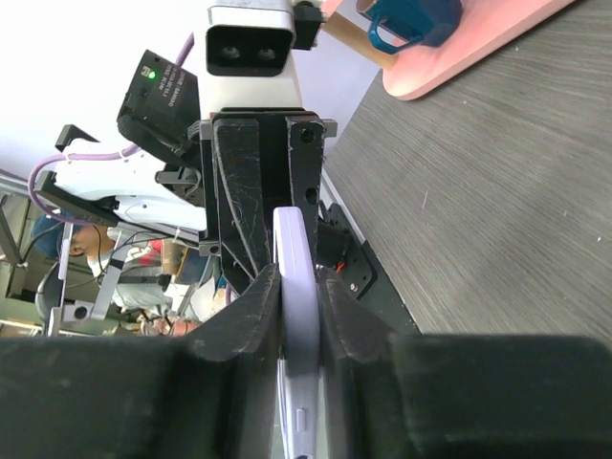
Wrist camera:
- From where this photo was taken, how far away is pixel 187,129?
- 270 mm
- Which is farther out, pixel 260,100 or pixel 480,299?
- pixel 480,299
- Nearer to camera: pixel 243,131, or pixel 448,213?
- pixel 243,131
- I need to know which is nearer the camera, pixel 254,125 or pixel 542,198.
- pixel 254,125
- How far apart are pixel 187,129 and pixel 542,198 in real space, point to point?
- 298 mm
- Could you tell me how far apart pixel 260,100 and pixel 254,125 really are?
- 26 mm
